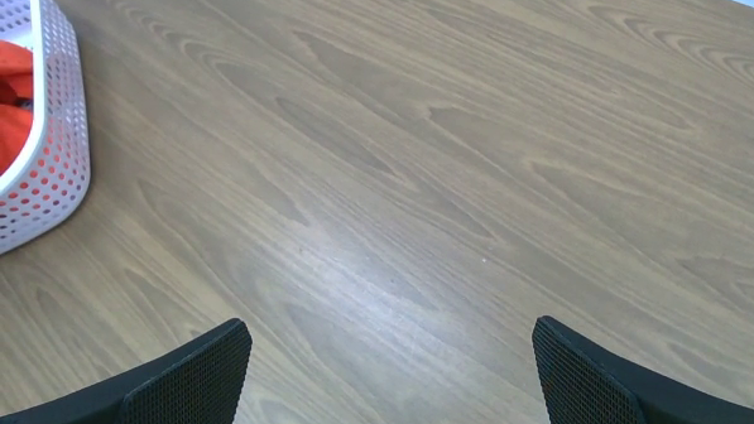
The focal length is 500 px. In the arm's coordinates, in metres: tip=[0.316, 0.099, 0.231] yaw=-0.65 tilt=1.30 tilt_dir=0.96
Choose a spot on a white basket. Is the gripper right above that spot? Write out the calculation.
White basket: pixel (46, 182)
Spot straight below the gripper: (451, 418)
Gap right in the image: about -0.338 m
Gap up in the image: about 0.199 m
Image right, in the arm's axes = (cos(yaw), sin(yaw)) = (cos(-0.65), sin(-0.65)) = (0.796, -0.605)
Image up, in the arm's axes = (-sin(yaw), cos(yaw)) = (0.605, 0.796)
Move = gap right * image right + gap up * image up = -0.338 * (0.796, -0.605) + 0.199 * (0.605, 0.796) = (-0.149, 0.363) m
Goal = tip + move = (0.316, 0.099) + (-0.149, 0.363) = (0.167, 0.462) m
Distance to move = sqrt((-0.149)^2 + 0.363^2) = 0.392 m
Lined up (within 0.02 m)? 0.392 >= 0.02, so no
